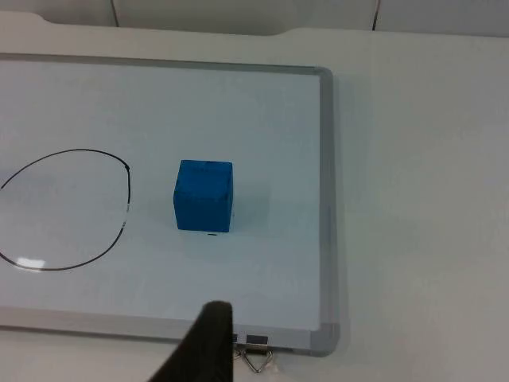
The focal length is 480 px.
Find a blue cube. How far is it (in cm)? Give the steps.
Pixel: (203, 187)
Opposite edges: (201, 230), (205, 162)
Span in pixels = sqrt((205 - 201)^2 + (230 - 162)^2) = 68 px
True span ≈ 6.5 cm
Distance = focal length * true span / span in pixels = 480 * 6.5 / 68 = 45.9 cm
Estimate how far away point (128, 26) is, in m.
0.764
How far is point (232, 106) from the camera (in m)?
0.586
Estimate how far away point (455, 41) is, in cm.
67.5
